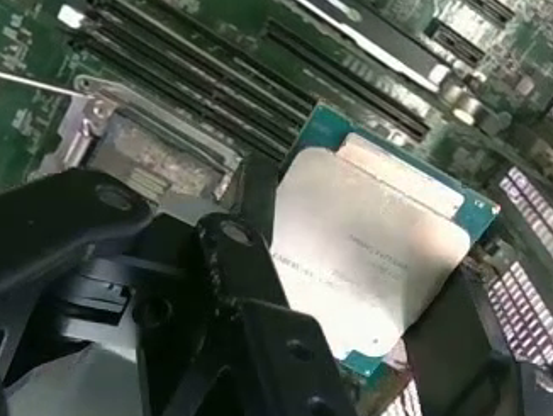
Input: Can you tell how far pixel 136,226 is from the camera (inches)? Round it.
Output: 4
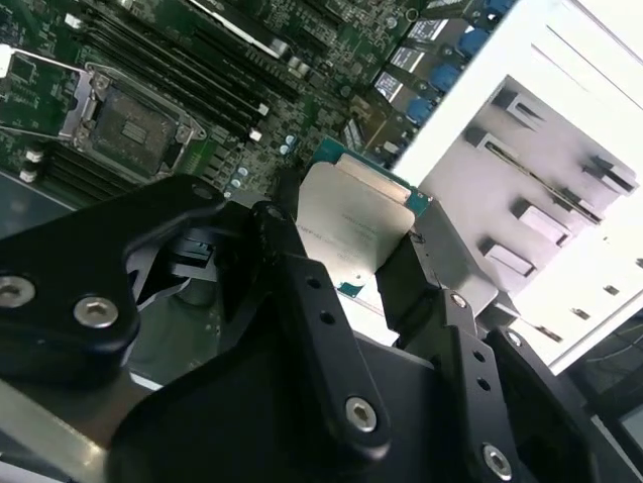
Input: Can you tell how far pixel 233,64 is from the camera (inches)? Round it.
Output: 12
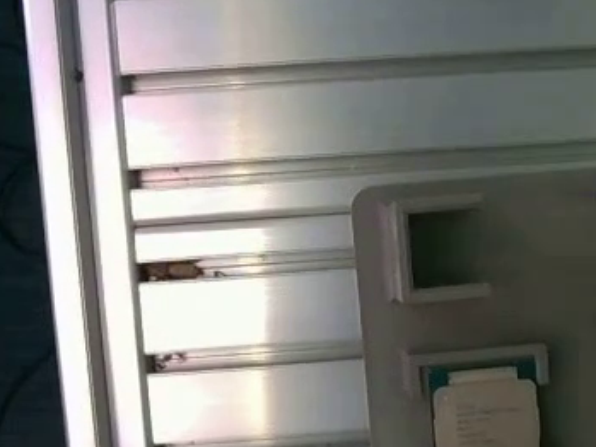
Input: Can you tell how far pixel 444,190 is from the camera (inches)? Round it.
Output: 11
